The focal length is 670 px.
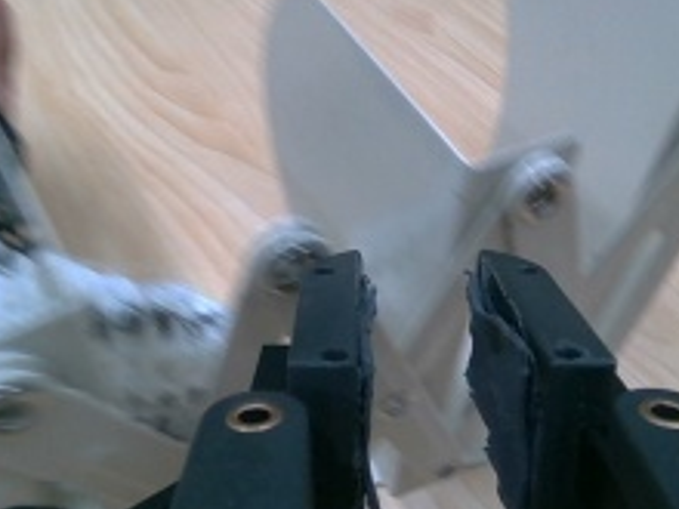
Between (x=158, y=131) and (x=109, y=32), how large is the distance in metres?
0.109

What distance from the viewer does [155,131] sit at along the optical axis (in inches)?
14.09

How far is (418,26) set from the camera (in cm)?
44.2

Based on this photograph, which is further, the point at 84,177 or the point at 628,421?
the point at 84,177

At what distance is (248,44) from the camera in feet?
1.375

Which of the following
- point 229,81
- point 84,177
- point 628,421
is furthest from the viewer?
point 229,81

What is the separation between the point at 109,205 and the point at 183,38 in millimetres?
151

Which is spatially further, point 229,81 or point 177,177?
point 229,81

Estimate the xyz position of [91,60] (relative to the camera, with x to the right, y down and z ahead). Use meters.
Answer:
(-0.146, -0.115, 0.401)

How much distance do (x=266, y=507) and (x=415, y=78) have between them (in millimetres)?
368

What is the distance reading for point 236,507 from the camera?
0.057 meters

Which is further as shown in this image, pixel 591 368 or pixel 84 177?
pixel 84 177

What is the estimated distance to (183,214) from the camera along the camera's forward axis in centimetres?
31.6

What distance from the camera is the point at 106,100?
0.375 m

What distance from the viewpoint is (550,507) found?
0.079 meters

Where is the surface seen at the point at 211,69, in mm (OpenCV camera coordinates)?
(-75, -109, 398)

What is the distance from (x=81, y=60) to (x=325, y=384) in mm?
382

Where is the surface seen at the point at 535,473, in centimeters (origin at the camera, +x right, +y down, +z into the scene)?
(2.3, 2.6, 7.8)

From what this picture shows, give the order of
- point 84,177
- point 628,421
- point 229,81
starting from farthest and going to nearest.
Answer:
point 229,81, point 84,177, point 628,421

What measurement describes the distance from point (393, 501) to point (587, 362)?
0.560 feet

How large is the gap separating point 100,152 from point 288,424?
12.17 inches

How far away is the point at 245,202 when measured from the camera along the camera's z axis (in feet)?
1.061

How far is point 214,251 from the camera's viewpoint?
30.1 centimetres
